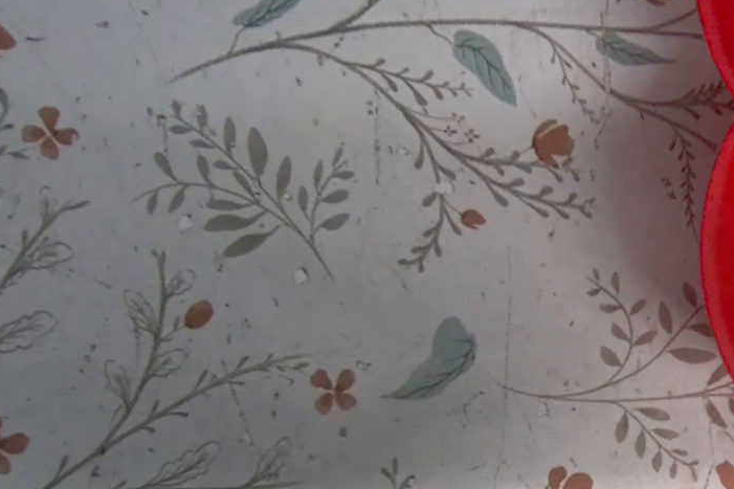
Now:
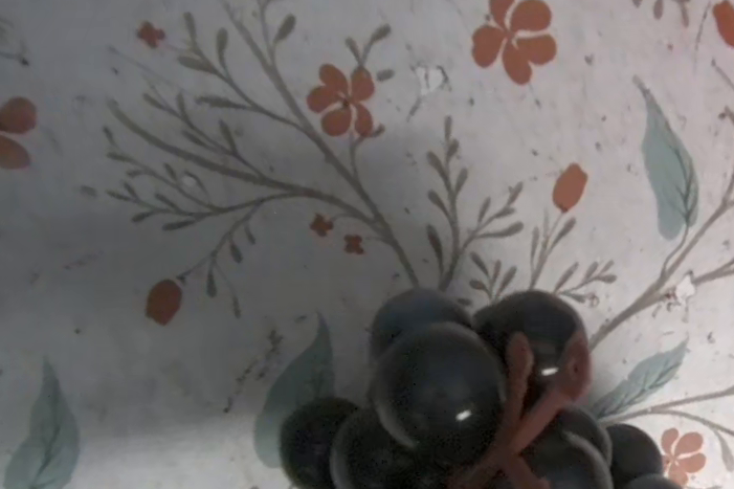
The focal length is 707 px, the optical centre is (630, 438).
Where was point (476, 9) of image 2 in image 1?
[539, 483]
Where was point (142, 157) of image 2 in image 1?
out of view
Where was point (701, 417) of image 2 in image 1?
out of view
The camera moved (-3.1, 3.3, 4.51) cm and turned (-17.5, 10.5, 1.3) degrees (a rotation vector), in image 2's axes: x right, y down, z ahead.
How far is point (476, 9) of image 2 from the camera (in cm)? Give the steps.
In image 1: (539, 483)
Lens distortion: small, but non-square pixels can throw off triangulation
Estimated depth ≈ 14.0 cm
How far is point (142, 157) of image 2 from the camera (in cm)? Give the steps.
In image 1: out of view, so can't triangulate
Estimated depth ≈ 12.9 cm
